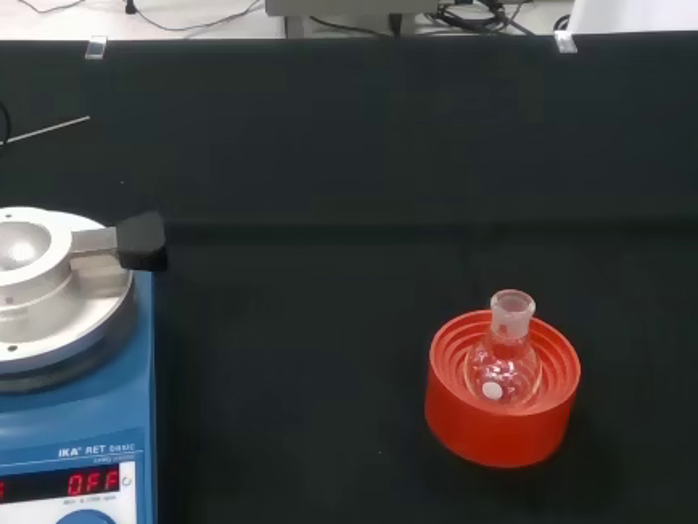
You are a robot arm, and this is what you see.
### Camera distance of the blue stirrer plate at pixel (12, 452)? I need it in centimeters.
Around 56.2 centimetres.

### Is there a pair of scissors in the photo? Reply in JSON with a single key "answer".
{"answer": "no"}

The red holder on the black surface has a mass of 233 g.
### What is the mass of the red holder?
The red holder has a mass of 233 g.

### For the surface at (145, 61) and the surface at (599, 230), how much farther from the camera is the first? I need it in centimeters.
19.5 centimetres, approximately.

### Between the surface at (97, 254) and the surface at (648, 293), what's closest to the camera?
The surface at (97, 254) is nearer.

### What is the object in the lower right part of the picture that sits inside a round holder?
It is a small clear glass flask with a round body and a short neck.

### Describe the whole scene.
A blue IKA hotplate stirrer with a silver metal block on top stands at the left on a black surface. To the right, a small round-bottomed glass flask rests in a red ribbed holder. Cables and a pale surface are visible beyond the black covering at the top.

